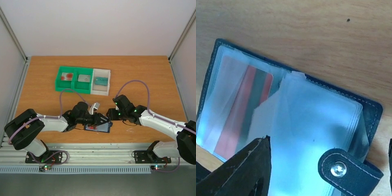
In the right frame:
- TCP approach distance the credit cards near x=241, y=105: 0.086 m.
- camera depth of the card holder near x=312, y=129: 0.163 m.
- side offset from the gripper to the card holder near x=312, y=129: 0.012 m left.
